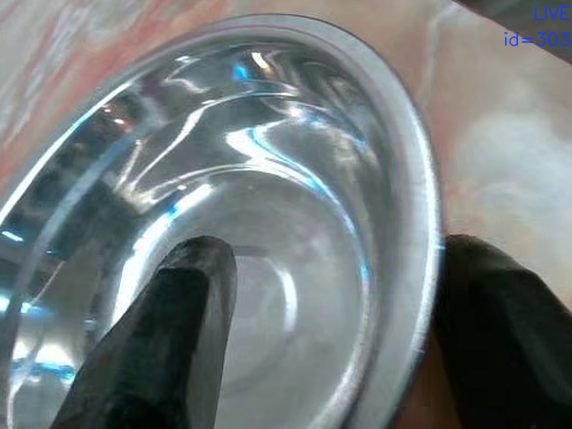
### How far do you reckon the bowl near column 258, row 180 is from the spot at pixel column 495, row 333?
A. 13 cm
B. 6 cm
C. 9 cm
C. 9 cm

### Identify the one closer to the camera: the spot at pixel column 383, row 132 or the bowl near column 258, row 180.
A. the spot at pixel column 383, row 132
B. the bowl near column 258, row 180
A. the spot at pixel column 383, row 132

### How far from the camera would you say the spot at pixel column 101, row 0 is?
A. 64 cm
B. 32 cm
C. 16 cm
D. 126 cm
B. 32 cm

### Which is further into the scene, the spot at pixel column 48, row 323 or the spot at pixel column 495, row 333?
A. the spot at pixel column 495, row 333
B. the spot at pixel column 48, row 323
B. the spot at pixel column 48, row 323

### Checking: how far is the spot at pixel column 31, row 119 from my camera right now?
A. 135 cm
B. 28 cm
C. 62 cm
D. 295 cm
B. 28 cm

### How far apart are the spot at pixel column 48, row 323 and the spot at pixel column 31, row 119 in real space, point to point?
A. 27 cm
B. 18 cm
B. 18 cm

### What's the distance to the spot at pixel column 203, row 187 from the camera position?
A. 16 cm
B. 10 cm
A. 16 cm

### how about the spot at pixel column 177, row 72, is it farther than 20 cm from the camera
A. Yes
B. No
B. No

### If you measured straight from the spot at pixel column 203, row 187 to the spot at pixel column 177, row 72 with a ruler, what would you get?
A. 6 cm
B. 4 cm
B. 4 cm

